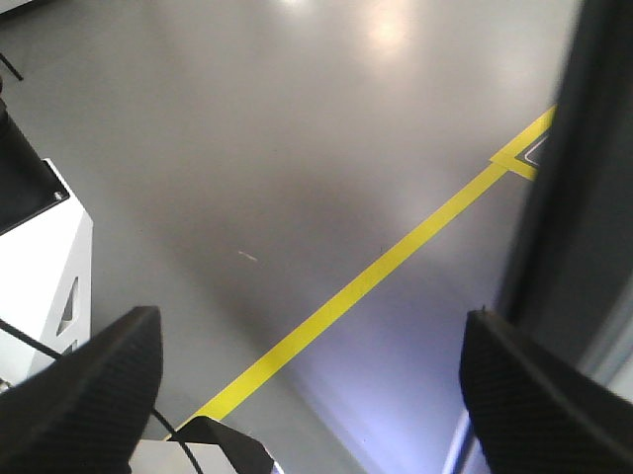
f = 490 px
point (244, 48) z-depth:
2.28 metres
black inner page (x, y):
not in this picture
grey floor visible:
true
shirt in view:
false
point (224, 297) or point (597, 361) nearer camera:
point (597, 361)
